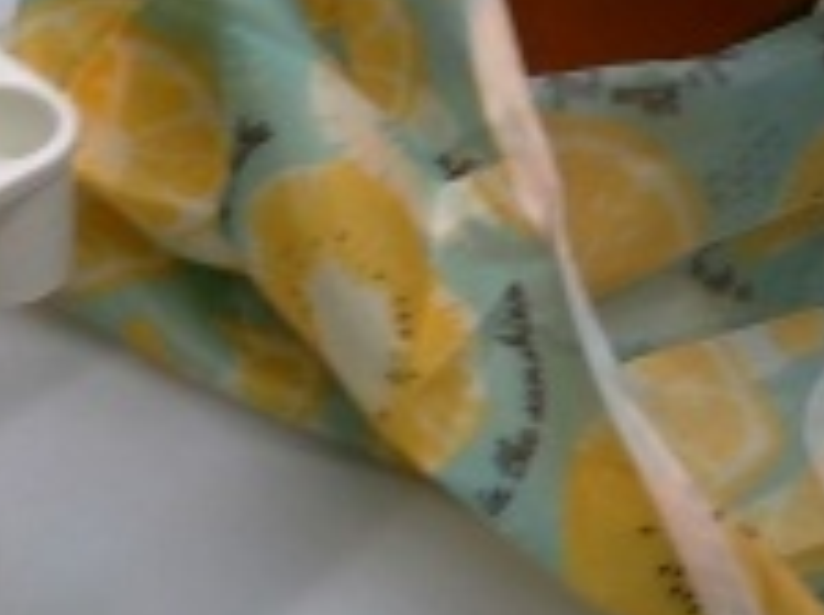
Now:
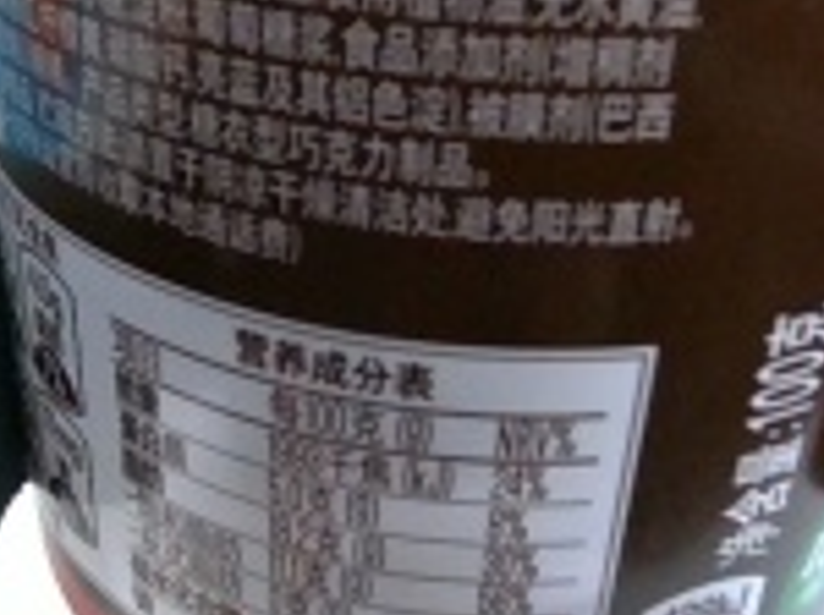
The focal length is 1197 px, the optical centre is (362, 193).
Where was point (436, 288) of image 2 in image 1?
moved
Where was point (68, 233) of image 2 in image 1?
on the gripper
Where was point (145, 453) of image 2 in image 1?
on the gripper
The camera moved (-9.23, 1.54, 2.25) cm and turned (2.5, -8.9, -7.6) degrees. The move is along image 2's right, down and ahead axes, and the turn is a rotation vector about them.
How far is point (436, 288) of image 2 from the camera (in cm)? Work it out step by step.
In image 1: it moved, so can't triangulate
Estimated depth ≈ 5.6 cm
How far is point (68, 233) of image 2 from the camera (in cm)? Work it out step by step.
In image 1: it moves with the camera, so can't triangulate
Estimated depth ≈ 6.6 cm
